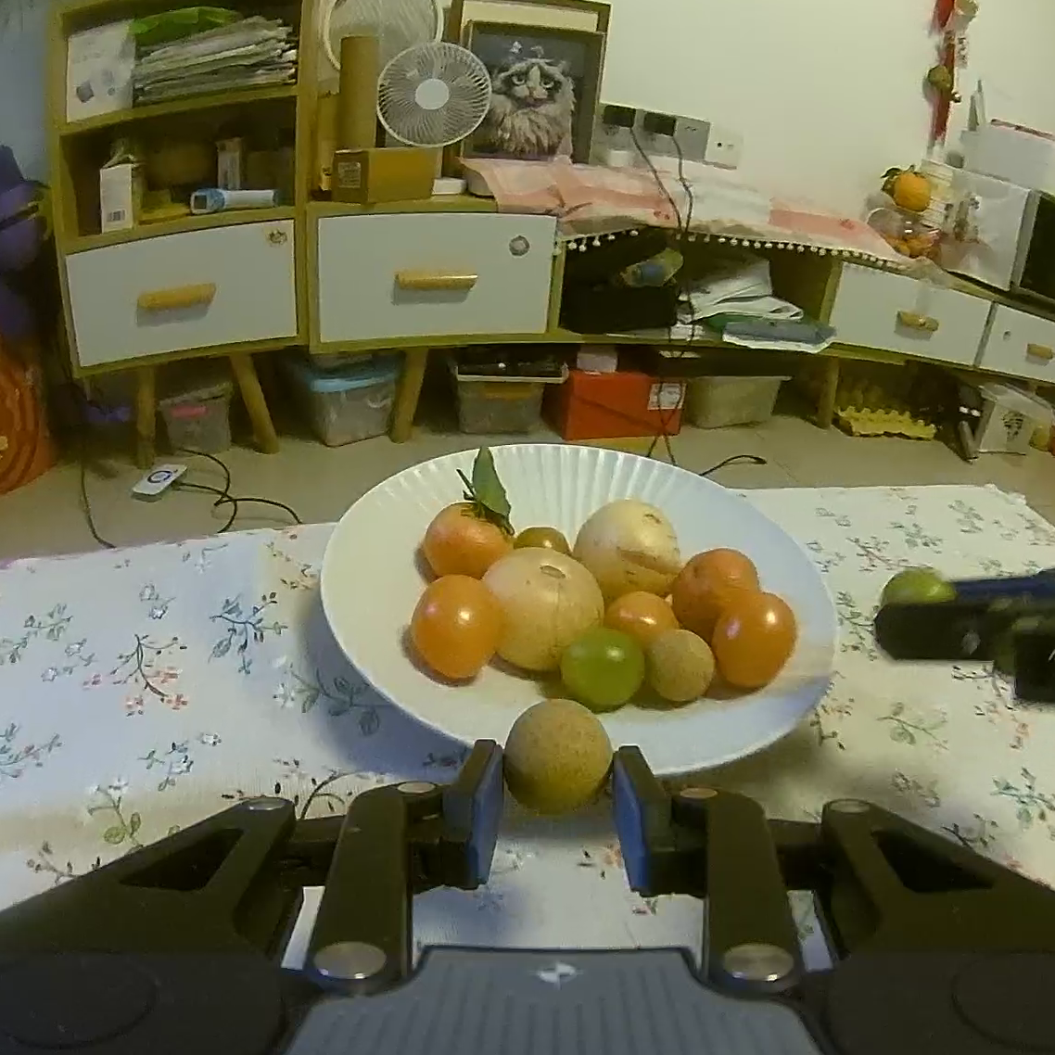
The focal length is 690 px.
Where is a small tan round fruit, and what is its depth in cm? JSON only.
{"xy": [556, 756], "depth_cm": 14.5}
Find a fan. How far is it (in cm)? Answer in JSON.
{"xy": [429, 93], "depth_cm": 86.0}
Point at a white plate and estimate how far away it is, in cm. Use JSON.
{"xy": [392, 542], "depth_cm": 29.4}
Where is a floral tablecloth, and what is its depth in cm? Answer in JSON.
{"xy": [68, 672], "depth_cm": 24.5}
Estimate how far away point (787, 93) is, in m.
1.101
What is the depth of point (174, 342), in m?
0.874
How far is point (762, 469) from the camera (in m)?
1.180
